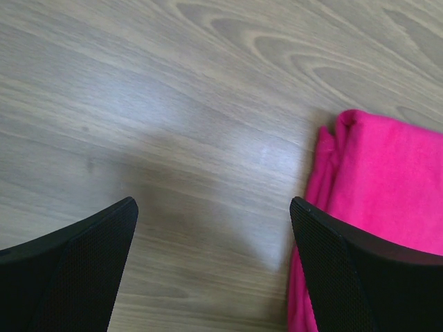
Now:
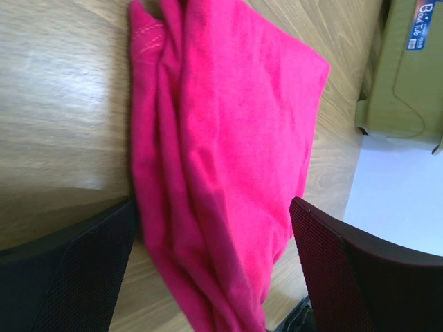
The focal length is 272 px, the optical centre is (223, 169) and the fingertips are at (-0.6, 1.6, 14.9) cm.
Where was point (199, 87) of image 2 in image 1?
[346, 177]
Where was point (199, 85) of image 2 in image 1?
[346, 176]
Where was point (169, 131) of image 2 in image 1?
[324, 201]
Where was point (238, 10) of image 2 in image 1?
[393, 130]
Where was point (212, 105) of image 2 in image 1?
[353, 188]
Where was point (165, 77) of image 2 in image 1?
[330, 168]
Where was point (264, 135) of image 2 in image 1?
[414, 218]
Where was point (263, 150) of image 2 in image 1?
[411, 231]
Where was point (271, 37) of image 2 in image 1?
[431, 143]
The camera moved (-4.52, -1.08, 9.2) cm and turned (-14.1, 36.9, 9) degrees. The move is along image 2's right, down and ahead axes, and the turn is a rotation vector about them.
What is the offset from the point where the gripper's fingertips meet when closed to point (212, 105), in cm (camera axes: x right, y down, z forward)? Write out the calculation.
Same point in image 1: (353, 188)
Lens distortion: small
Without the rotation = (353, 188) rotated by (14.1, -36.9, -9) degrees = (165, 114)
Shift in x = 165 - 212 = -47 px
Pixels from centre = 165 - 223 = -58 px
Depth = (focal length × move right - pixels from centre × move ahead) / shift = (272 × (-4.52) - (-58) × 9.2) / (-47) = (-1229.44 - (-533.6)) / (-47) = -695.84 / (-47) = 14.8 cm
Right of the camera = (x - centre x) × depth / focal length = (212 - 223) × 14.8 / 272 = -0.6 cm
Down from the camera = (y - centre y) × depth / focal length = (105 - 169) × 14.8 / 272 = -3.5 cm
From the fingertips = (right, down, depth) - fingertips = (-0.6, -3.5, 14.8) - (-0.6, 1.6, 14.9) = (0.0, -5.1, -0.1) cm
If I closed now, would that point be between the fingertips? no
